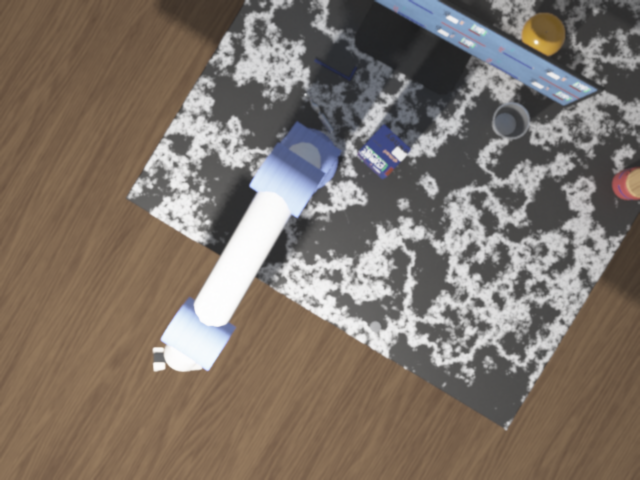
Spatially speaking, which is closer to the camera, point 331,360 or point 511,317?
point 511,317

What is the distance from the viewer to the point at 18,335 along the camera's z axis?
3.859 meters

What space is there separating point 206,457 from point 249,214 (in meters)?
1.221

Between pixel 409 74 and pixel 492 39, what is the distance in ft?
1.453

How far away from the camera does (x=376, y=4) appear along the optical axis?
3118 mm

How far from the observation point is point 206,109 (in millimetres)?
3131

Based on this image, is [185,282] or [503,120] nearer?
[503,120]

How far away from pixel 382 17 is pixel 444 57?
14.5 cm

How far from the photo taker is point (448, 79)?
312.0cm

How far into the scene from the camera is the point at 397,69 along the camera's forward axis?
10.236ft

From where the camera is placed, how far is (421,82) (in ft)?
10.237

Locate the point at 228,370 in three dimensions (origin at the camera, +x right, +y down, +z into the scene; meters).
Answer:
(-0.222, 0.316, 3.860)

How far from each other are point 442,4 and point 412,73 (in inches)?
19.73

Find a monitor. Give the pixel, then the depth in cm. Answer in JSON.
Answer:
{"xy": [449, 61], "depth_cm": 312.0}

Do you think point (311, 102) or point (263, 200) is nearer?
point (263, 200)

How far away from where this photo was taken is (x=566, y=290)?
313.6 cm

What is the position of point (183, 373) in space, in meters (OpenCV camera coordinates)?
(-0.331, 0.324, 3.860)

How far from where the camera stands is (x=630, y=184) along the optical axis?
298.6 centimetres

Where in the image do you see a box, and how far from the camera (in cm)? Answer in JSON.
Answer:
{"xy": [383, 151], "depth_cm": 291.5}
